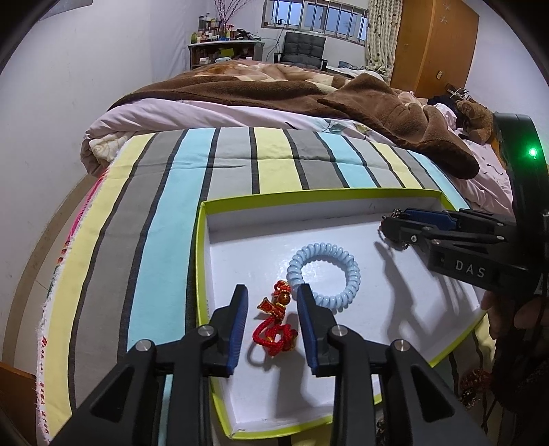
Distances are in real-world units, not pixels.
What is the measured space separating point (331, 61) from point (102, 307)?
274.4cm

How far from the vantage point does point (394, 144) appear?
0.437 meters

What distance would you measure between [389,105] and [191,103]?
576 mm

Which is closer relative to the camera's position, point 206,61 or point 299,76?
point 299,76

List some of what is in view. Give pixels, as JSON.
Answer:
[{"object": "red knotted cord charm", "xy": [274, 324]}]

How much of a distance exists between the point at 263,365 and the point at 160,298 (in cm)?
8.4

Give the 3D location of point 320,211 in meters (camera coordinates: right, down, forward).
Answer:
(0.043, -0.022, 0.181)

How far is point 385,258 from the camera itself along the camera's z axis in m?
0.169

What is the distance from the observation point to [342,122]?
1.491ft

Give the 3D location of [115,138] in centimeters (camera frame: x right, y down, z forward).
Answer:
(-39.8, -25.1, 38.6)

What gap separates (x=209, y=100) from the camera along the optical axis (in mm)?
467

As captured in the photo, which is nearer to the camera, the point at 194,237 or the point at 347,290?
the point at 347,290

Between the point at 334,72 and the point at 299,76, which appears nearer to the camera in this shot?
the point at 299,76

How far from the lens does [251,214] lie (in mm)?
165

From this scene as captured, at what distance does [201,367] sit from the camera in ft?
0.194

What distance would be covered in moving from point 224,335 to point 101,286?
0.128 metres

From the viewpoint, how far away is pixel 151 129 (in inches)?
15.84

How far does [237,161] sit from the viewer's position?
23.5 cm
